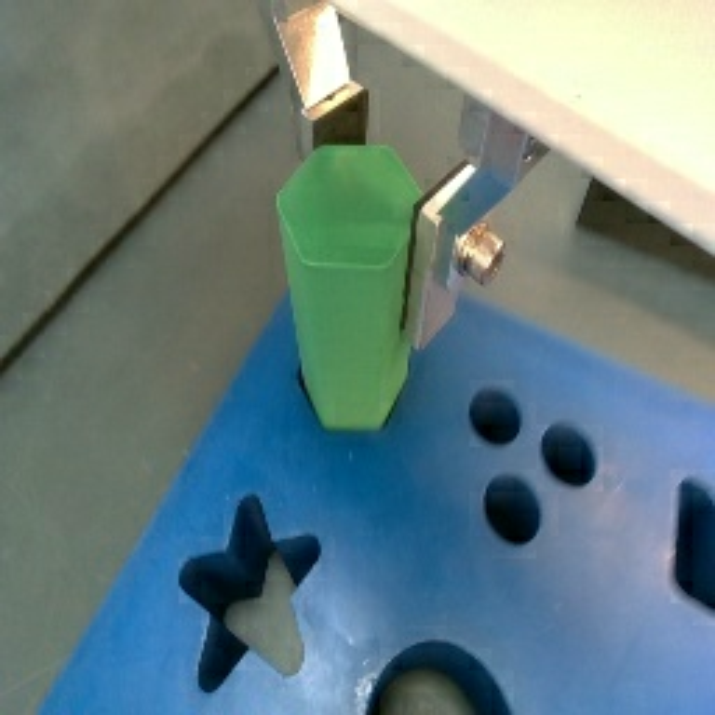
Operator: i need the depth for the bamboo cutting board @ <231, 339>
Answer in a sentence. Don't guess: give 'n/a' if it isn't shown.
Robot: n/a
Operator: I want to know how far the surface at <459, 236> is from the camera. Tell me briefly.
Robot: 0.113 meters from the camera.
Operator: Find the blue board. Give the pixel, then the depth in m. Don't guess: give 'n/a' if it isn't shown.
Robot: <224, 476>, 0.157 meters
